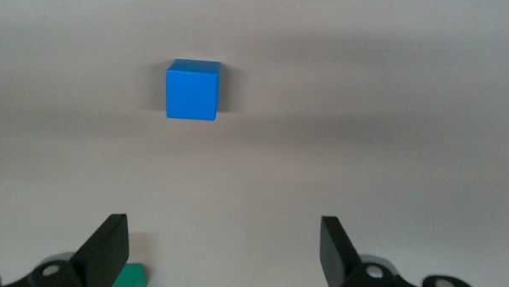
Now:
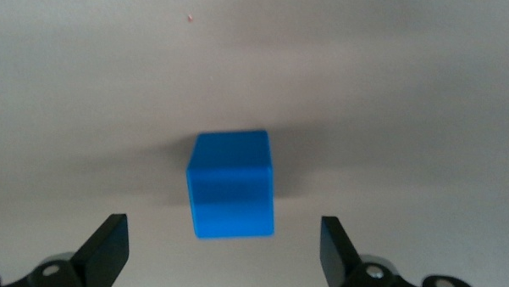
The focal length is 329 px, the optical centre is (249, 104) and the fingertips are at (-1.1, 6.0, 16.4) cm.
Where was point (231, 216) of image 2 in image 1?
[190, 104]
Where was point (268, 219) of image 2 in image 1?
[212, 108]
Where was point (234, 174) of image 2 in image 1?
[195, 75]
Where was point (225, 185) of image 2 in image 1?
[189, 82]
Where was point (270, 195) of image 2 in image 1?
[215, 92]
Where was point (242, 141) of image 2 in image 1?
[203, 64]
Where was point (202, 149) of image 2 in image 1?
[177, 64]
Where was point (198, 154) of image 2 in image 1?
[174, 65]
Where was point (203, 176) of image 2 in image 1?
[177, 73]
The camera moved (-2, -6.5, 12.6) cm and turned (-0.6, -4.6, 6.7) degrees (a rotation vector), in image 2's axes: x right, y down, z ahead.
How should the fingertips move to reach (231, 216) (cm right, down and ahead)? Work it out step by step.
In image 1: (190, 104)
Lens distortion: small
Without the rotation = (190, 104) rotated by (0.6, 4.6, -6.7) degrees = (217, 106)
Disparity in y = 106 − 216 = -110 px
Pixels from centre = 106 − 104 = 2 px
Depth = (focal length × move down − pixels from centre × move ahead) ÷ disparity = (329 × (-6.5) − 2 × 12.6) ÷ (-110) = (-2138.5 − 25.2) ÷ (-110) = -2163.7 ÷ (-110) = 19.7 cm
Right of the camera = (x − centre x) × depth ÷ focal length = (231 − 249) × 19.7 ÷ 329 = -1.1 cm
Down from the camera = (y − centre y) × depth ÷ focal length = (216 − 104) × 19.7 ÷ 329 = 6.7 cm
Offset = (right, down, depth) − fingertips = (-1.1, 6.7, 19.7) − (-1.1, 6.0, 16.4) = (0.0, 0.7, 3.3) cm
If I closed now, would that point be between the fingertips? no
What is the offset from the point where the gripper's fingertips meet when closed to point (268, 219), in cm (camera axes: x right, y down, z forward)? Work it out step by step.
In image 1: (212, 108)
Lens distortion: small
Without the rotation = (212, 108) rotated by (0.6, 4.6, -6.7) degrees = (239, 107)
Disparity in y = 107 − 219 = -112 px
Pixels from centre = 107 − 104 = 3 px
Depth = (focal length × move down − pixels from centre × move ahead) ÷ disparity = (329 × (-6.5) − 3 × 12.6) ÷ (-112) = (-2138.5 − 37.8) ÷ (-112) = -2176.3 ÷ (-112) = 19.4 cm
Right of the camera = (x − centre x) × depth ÷ focal length = (268 − 249) × 19.4 ÷ 329 = 1.1 cm
Down from the camera = (y − centre y) × depth ÷ focal length = (219 − 104) × 19.4 ÷ 329 = 6.8 cm
Offset = (right, down, depth) − fingertips = (1.1, 6.8, 19.4) − (-1.1, 6.0, 16.4) = (2.2, 0.8, 3.0) cm
If I closed now, would that point be between the fingertips? no
